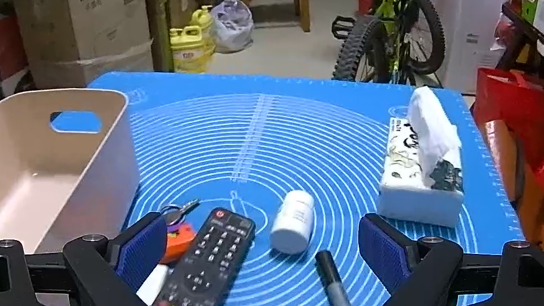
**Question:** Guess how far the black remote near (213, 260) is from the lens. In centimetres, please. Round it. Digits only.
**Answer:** 35

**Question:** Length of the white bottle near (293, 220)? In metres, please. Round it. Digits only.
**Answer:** 0.07

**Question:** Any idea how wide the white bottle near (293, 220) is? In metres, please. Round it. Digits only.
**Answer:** 0.04

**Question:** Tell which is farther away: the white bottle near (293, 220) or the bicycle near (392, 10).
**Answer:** bicycle

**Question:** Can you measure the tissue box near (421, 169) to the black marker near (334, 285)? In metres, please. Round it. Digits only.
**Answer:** 0.15

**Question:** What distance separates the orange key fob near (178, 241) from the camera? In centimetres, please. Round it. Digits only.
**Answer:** 37

